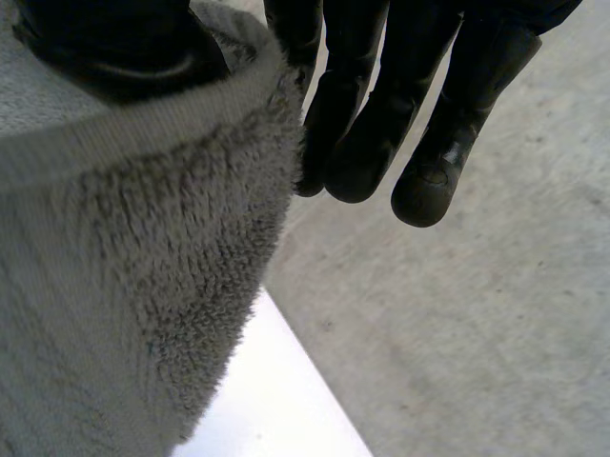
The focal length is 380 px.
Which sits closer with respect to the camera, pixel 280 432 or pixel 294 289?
pixel 280 432

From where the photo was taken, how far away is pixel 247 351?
676 mm

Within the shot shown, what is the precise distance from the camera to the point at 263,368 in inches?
26.62

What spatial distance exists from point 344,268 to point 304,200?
0.545 ft

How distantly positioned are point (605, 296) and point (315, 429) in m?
0.512

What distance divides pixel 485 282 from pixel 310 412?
38.6 centimetres

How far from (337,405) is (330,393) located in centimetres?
2.5

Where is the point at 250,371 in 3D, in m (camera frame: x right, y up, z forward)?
(-0.090, -0.256, 0.654)

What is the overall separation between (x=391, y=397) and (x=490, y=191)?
41.1 centimetres

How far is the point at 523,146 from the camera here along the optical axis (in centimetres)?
61.6

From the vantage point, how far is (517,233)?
0.613 m

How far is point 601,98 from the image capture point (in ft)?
1.876

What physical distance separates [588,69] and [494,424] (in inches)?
23.14

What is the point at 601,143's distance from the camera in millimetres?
568

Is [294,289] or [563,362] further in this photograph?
[294,289]

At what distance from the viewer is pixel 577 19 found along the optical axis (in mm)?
594

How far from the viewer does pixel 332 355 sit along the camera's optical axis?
0.750m

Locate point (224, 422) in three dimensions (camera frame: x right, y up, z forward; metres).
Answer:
(-0.118, -0.302, 0.572)

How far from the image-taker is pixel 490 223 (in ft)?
2.076

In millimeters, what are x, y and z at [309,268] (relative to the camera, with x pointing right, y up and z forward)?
(16, -89, 783)

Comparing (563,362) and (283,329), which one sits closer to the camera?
(563,362)
